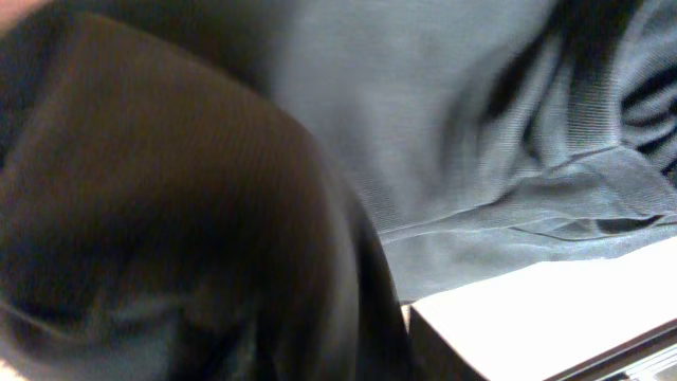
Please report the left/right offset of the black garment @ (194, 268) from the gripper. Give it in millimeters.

It's 48 millimeters left.

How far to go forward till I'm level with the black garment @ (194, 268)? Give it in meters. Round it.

0.02 meters or so.

